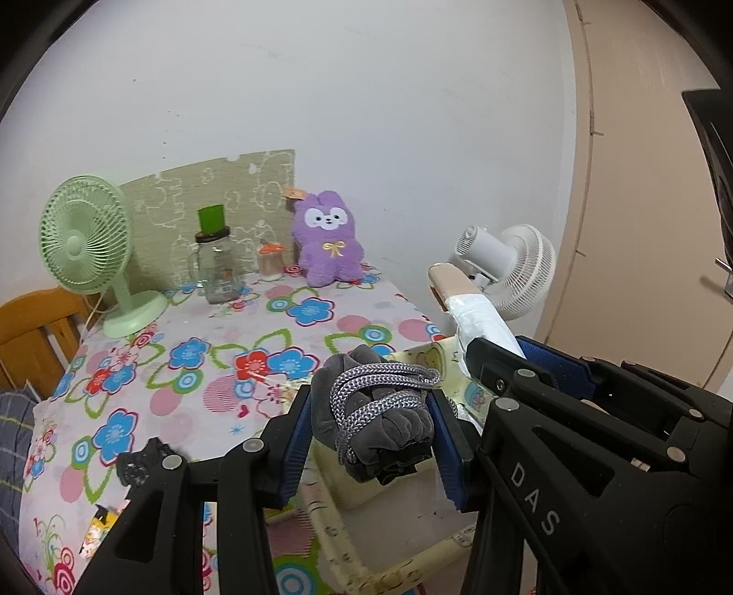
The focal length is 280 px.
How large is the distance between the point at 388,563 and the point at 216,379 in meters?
0.301

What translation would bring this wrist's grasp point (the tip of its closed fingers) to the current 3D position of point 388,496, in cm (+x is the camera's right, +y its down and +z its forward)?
(1.6, 11.7, 7.9)

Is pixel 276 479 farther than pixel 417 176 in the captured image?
No

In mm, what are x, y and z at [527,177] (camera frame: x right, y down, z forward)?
(548, -499, 781)

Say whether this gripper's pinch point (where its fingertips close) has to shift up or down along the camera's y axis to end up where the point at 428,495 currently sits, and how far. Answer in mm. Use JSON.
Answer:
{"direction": "down", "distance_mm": 119}

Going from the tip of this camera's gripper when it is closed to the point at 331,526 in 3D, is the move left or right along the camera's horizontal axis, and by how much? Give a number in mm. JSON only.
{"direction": "left", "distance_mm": 19}

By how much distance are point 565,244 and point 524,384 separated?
1210 mm

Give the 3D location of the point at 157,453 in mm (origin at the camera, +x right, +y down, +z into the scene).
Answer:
(-192, 121, 180)

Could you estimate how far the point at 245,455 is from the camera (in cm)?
7.0

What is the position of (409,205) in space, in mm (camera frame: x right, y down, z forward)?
(106, -308, 710)

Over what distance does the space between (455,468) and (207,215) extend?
0.533 m

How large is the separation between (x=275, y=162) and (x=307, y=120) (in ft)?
0.400

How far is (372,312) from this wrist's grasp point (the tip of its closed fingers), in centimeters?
35.7

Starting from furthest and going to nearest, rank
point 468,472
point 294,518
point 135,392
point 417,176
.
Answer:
point 417,176
point 135,392
point 294,518
point 468,472

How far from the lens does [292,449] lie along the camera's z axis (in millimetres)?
78

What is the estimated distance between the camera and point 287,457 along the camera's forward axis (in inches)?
2.90

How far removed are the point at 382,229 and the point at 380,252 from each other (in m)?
0.066

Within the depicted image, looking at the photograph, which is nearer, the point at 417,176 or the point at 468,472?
the point at 468,472

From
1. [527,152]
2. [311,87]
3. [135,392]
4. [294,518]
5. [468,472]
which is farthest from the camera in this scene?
[527,152]

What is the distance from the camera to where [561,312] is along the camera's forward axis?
1.045m

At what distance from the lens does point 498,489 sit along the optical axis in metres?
0.056

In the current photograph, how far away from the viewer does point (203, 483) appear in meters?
0.061

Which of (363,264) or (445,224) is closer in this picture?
(363,264)

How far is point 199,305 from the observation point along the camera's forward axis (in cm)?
50.1

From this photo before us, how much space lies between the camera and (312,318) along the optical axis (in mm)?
464

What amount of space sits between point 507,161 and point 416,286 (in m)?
0.525

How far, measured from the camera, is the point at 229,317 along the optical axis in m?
0.463
